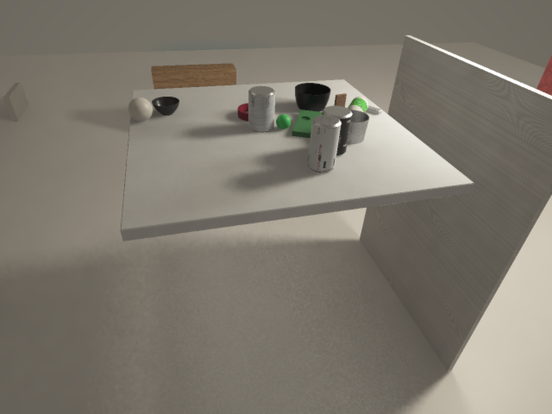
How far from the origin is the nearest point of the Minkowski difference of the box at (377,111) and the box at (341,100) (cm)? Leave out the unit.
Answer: 5.8
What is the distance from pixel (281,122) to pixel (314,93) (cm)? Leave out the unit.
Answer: 27.0
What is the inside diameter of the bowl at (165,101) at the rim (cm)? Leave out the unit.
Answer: 7.8
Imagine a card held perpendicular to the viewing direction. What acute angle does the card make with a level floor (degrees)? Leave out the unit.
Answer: 54
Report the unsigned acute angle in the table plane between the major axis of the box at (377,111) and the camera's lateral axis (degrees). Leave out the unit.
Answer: 41
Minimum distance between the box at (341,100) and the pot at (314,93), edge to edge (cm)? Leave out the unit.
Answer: 1.7
